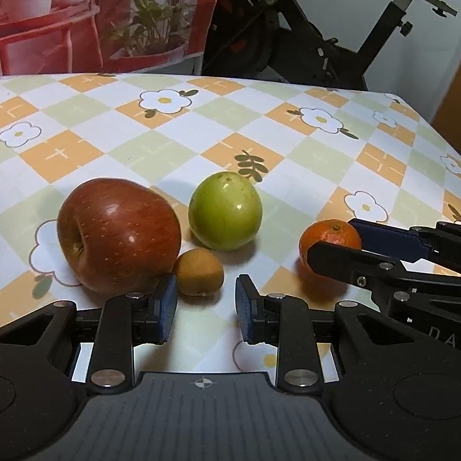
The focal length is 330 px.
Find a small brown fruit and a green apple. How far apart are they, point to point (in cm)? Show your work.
Small brown fruit: pixel (199, 272), depth ≈ 17.0 cm
Green apple: pixel (225, 210), depth ≈ 18.5 cm
Gap across the image ≈ 3.5 cm
Depth gap = 18.5 - 17.0 = 1.5 cm
Total distance = sqrt(gap across the image^2 + depth gap^2) = sqrt(3.5^2 + 1.5^2) = 3.8 cm
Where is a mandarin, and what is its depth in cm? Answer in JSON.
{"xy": [331, 237], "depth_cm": 17.7}
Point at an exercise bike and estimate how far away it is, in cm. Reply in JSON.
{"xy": [317, 37], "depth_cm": 87.4}
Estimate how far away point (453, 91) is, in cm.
57.6
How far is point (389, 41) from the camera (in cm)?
105.7
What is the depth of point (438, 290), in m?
0.11
